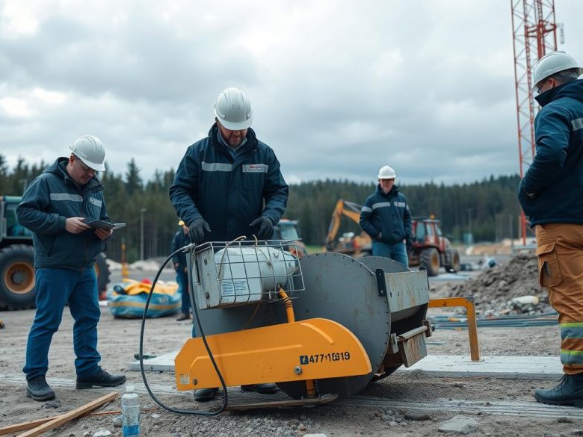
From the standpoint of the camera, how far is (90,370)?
4.18 m

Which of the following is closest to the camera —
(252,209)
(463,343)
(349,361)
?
(349,361)

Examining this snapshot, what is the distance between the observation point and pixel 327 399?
10.1ft

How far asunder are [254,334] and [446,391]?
1375 millimetres

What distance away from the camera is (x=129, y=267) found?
145 feet

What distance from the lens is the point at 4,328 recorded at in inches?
335

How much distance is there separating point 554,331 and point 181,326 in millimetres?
5084

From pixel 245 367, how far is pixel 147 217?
2846 inches

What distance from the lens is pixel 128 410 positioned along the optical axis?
2.84 meters

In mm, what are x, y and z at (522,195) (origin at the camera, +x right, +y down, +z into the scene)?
(1391, -140, 3489)

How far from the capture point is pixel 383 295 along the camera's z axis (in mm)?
3073

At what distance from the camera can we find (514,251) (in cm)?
1634

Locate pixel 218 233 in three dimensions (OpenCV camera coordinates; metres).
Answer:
(-0.50, 0.10, 3.84)

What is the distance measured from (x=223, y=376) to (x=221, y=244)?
77 centimetres

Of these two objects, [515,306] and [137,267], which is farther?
[137,267]

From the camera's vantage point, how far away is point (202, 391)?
3.65 metres

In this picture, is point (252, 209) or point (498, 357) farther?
point (498, 357)

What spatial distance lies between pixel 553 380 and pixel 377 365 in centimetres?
148

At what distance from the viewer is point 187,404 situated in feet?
11.8

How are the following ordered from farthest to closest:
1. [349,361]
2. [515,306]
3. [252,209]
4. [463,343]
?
[515,306] → [463,343] → [252,209] → [349,361]

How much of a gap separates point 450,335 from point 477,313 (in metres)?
2.65

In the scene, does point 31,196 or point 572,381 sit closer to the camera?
point 572,381

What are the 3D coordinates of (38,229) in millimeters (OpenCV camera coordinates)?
(-1782, 79, 3887)
